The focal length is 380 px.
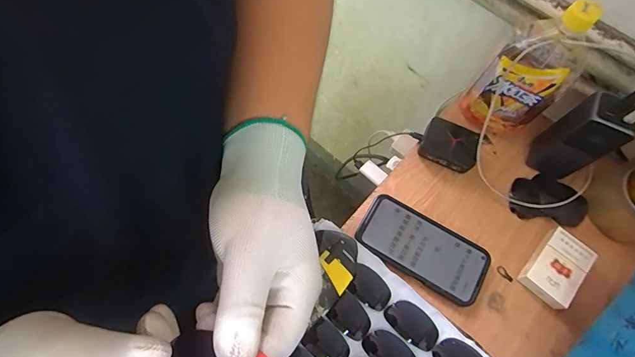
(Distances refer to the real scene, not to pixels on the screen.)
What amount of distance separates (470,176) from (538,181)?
10.0 centimetres

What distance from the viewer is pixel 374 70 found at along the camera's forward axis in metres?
0.829

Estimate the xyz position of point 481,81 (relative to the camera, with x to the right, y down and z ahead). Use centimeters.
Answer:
(21.8, -13.0, 52.3)

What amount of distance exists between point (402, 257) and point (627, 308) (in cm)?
23.4

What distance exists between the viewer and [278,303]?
0.210m

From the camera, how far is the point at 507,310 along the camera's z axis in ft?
1.616

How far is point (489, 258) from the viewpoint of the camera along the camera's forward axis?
499 millimetres

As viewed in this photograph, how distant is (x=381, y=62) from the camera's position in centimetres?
79.8

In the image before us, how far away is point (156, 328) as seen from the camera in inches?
8.36

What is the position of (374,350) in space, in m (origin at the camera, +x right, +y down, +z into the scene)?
(0.058, 0.180, 0.395)

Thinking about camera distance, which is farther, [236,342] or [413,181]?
[413,181]

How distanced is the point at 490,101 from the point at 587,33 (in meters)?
0.126

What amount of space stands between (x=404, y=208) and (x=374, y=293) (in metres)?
0.145

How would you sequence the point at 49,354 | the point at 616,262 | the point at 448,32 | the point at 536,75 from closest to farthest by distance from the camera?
the point at 49,354 → the point at 536,75 → the point at 616,262 → the point at 448,32

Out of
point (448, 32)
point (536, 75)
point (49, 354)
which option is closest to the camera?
point (49, 354)

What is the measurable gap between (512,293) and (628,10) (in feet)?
1.198

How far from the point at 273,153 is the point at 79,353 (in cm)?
15.1

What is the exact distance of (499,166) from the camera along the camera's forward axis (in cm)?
57.8

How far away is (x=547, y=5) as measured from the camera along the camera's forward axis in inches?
19.19

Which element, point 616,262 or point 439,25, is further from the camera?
point 439,25

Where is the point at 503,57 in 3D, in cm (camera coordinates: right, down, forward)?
(22.2, -14.6, 47.4)

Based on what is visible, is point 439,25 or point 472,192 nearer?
point 472,192

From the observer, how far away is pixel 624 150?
0.572m
